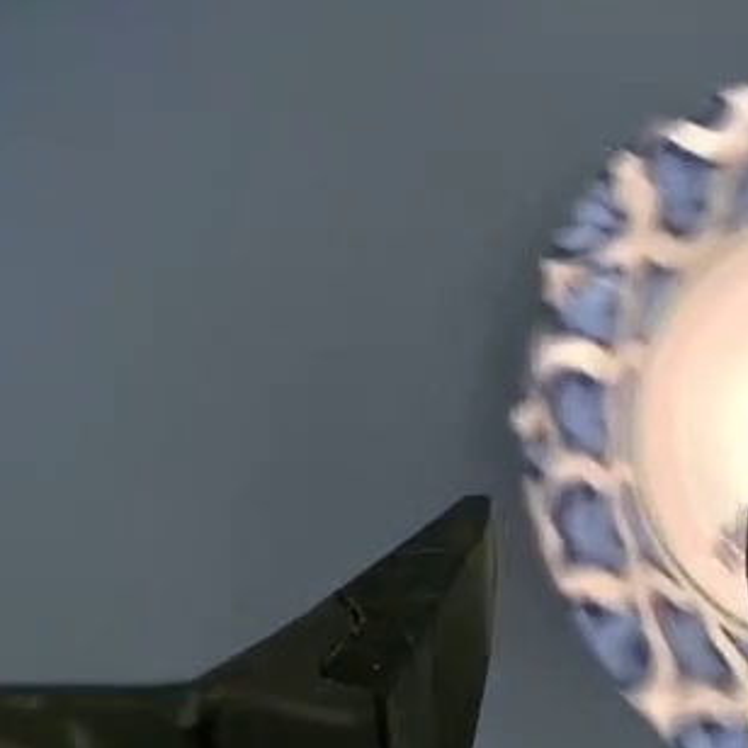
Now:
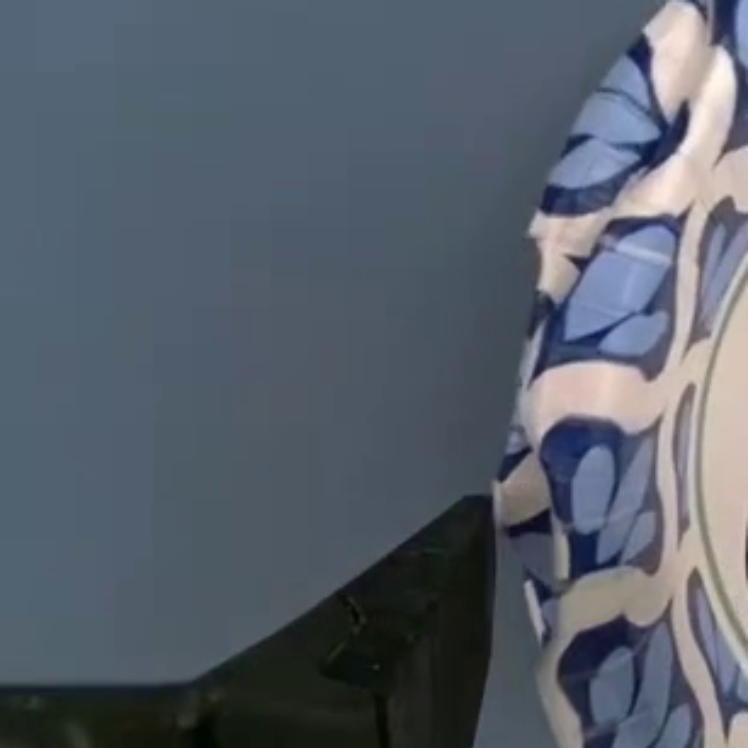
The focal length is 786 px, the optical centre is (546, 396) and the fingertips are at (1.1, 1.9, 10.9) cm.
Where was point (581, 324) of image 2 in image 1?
[573, 322]
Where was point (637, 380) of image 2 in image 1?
[605, 356]
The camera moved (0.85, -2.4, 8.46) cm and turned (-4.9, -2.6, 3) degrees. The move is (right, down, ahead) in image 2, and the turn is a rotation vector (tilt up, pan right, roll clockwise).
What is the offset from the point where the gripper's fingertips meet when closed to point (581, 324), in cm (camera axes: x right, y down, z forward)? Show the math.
Match in image 1: (573, 322)
Lens distortion: small
With the camera's turn undone = (573, 322) rotated by (4.9, 2.6, -3) degrees = (604, 251)
Shift in y = 251 - 324 = -73 px
Pixels from centre = 251 - 396 = -145 px
Depth = (focal length * move down - pixels from centre * move ahead) / shift = (786 * (-2.4) - (-145) * 8.46) / (-73) = (-1886.4 - (-1226.7)) / (-73) = -659.7 / (-73) = 9.0 cm
Right of the camera = (x - centre x) * depth / focal length = (581 - 546) * 9.0 / 786 = 0.4 cm
Down from the camera = (y - centre y) * depth / focal length = (324 - 396) * 9.0 / 786 = -0.8 cm
From the fingertips = (right, down, depth) - fingertips = (0.4, -0.8, 9.0) - (1.1, 1.9, 10.9) = (-0.7, -2.7, -1.9) cm
Between the fingers? no
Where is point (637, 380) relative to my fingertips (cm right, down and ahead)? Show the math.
Match in image 1: (605, 356)
Lens distortion: small
With the camera's turn undone = (605, 356) rotated by (4.9, 2.6, -3) degrees = (638, 284)
Shift in y = 284 - 380 = -96 px
Pixels from centre = 284 - 396 = -112 px
Depth = (focal length * move down - pixels from centre * move ahead) / shift = (786 * (-2.4) - (-112) * 8.46) / (-96) = (-1886.4 - (-947.52)) / (-96) = -938.88 / (-96) = 9.8 cm
Right of the camera = (x - centre x) * depth / focal length = (637 - 546) * 9.8 / 786 = 1.1 cm
Down from the camera = (y - centre y) * depth / focal length = (380 - 396) * 9.8 / 786 = -0.2 cm
From the fingertips = (right, down, depth) - fingertips = (1.1, -0.2, 9.8) - (1.1, 1.9, 10.9) = (0.0, -2.1, -1.1) cm
Between the fingers? no
